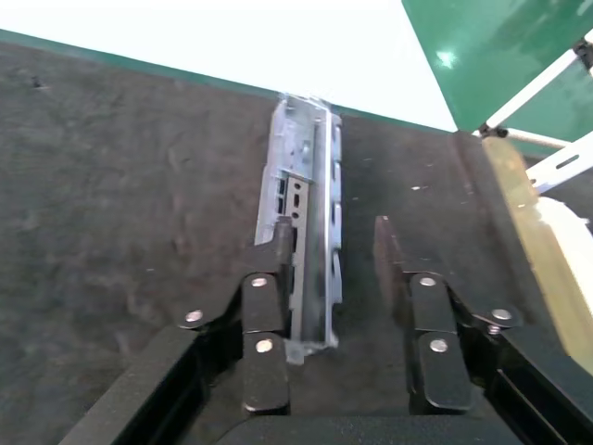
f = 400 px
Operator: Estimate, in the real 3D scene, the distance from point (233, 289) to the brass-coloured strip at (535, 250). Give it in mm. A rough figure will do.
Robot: 231 mm
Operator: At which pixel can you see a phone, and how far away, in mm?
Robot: Phone not found
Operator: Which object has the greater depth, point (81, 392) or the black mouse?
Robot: Not in the image
